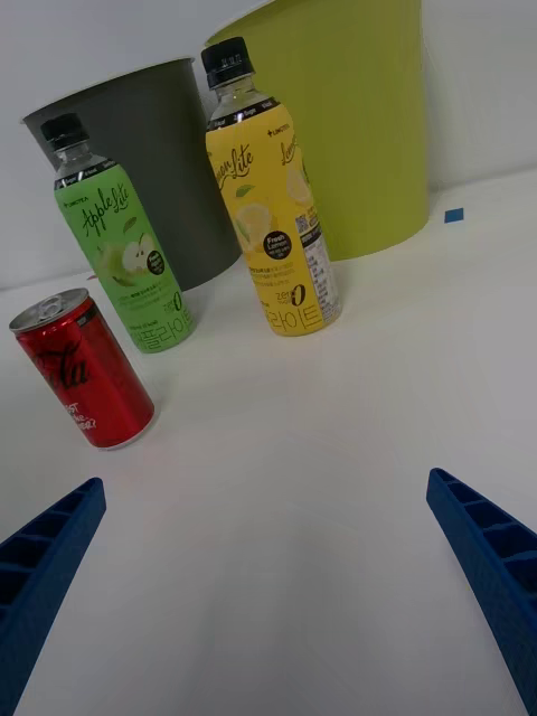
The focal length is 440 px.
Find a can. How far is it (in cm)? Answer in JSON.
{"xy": [84, 370], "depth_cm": 27.9}
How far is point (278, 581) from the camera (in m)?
0.19
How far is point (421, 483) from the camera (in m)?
0.21
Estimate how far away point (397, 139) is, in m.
0.40
